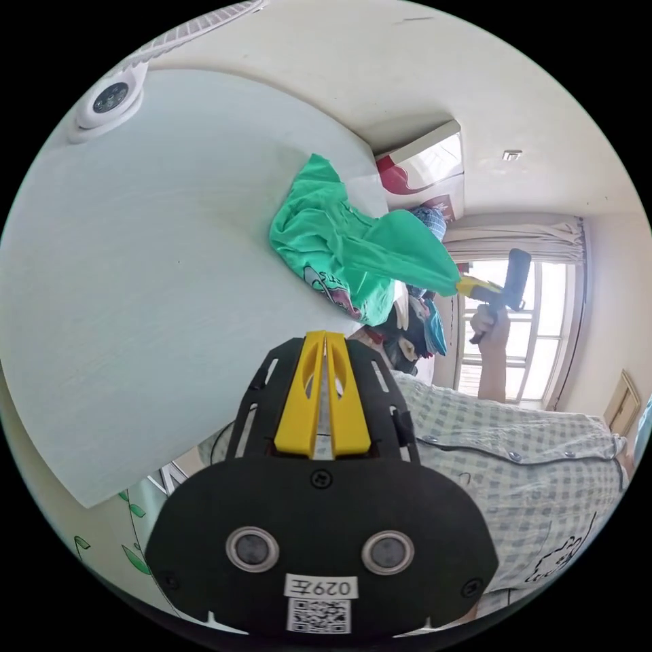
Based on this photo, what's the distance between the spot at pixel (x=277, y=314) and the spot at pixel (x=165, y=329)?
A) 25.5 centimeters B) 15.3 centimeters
B)
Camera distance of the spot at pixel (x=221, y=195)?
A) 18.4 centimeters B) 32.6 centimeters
A)
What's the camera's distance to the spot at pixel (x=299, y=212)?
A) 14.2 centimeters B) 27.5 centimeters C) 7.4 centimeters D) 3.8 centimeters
B)
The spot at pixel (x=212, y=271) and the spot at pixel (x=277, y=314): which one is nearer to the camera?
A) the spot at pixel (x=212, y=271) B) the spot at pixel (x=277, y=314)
A)
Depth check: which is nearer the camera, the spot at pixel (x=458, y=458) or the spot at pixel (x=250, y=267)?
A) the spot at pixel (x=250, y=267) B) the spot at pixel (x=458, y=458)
B)
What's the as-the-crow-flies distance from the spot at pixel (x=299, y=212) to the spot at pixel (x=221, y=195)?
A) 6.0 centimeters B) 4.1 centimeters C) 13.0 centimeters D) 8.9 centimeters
C)
